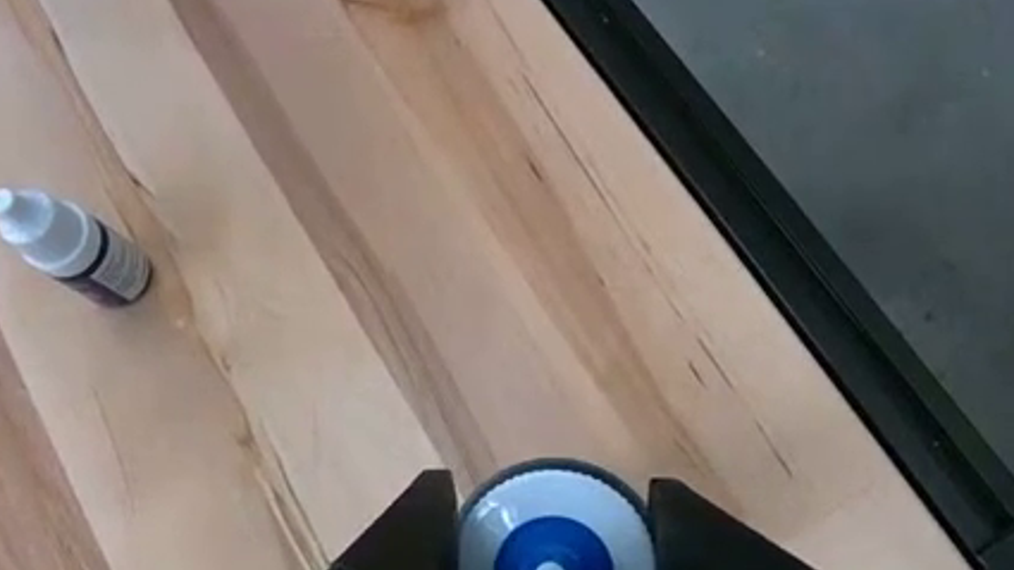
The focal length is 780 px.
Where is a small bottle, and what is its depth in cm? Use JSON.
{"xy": [60, 237], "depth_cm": 18.5}
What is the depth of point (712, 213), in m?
0.209
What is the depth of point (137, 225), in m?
0.220
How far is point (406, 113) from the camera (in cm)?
22.2
